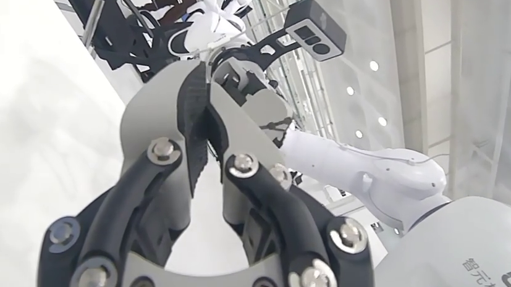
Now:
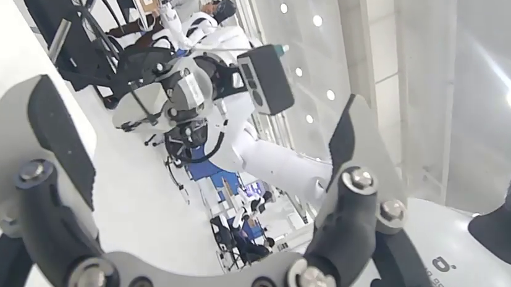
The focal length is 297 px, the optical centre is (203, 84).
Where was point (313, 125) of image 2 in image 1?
[354, 97]
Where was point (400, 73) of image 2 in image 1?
[453, 41]
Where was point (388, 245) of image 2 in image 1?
on the gripper
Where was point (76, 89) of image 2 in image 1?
[112, 67]
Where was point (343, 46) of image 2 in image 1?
[391, 13]
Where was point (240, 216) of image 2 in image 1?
hidden
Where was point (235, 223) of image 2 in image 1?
hidden
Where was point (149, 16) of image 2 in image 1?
out of view
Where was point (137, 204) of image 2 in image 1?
hidden
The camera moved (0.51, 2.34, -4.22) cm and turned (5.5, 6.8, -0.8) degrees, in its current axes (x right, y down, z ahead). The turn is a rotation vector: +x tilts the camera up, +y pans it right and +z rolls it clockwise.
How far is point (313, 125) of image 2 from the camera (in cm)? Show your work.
Same point in image 1: (354, 97)
Lens distortion: small
Corrected for the turn = (354, 97) rotated by (-5.5, -6.8, 0.8) degrees = (313, 126)
Shift in y = 126 - 125 = 1 px, too small to triangulate
Depth by eye ≈ 638.5 cm
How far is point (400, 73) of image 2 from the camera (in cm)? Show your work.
Same point in image 1: (453, 41)
Lens distortion: too large to triangulate
Depth by eye ≈ 422.6 cm
